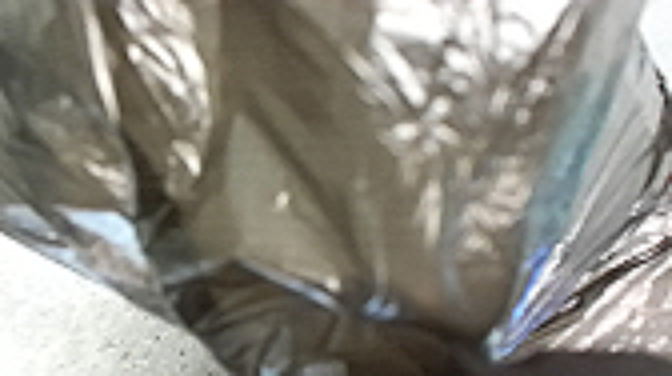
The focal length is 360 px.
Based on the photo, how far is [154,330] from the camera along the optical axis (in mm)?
366

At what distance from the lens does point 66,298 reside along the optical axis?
0.336 m

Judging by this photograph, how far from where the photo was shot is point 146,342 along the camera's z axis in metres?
0.366

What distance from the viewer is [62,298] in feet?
1.097

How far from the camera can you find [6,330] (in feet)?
1.042

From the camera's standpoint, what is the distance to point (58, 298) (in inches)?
13.11

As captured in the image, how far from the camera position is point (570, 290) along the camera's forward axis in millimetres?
144

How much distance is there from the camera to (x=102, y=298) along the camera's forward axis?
1.126 feet

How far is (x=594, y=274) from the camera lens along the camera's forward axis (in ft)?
0.416
